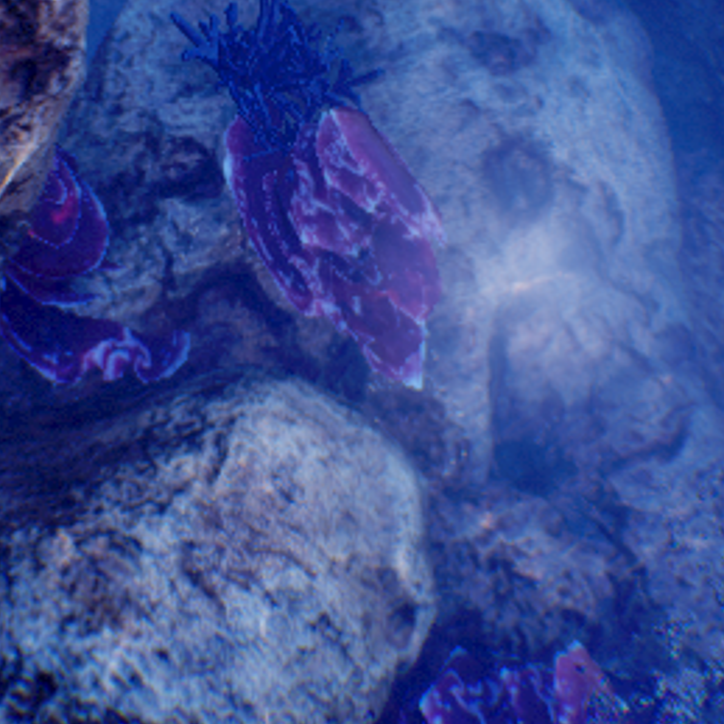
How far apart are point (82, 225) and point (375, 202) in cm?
145

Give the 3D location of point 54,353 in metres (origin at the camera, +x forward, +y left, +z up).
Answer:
(4.14, 1.45, 0.06)

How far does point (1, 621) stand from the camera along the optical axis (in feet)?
9.91

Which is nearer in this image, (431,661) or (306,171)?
(306,171)

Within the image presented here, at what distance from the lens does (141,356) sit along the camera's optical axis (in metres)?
4.53

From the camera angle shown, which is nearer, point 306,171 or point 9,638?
point 9,638

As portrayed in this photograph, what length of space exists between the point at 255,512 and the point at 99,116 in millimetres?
2282

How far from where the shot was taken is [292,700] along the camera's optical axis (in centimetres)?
346

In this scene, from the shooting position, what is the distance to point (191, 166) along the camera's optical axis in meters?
4.56

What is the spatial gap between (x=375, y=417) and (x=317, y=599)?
1.57 metres

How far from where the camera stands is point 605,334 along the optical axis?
563cm

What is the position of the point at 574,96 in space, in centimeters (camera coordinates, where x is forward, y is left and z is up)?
(555, -132, 169)

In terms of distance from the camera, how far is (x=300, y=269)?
439 cm

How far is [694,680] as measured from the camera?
5.34 m

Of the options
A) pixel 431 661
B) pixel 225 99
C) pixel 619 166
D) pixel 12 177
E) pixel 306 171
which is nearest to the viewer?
pixel 12 177

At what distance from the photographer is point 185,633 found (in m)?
3.22

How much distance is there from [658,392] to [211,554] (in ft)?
10.5

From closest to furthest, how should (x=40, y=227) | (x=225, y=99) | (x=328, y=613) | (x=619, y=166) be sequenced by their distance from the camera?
(x=328, y=613)
(x=40, y=227)
(x=225, y=99)
(x=619, y=166)

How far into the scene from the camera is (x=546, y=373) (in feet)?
18.1

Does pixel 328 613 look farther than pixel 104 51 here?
No

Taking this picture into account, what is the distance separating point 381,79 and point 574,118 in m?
1.27

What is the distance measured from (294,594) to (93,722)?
2.64 ft

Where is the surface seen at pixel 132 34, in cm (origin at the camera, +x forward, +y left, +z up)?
(459, 127, 181)
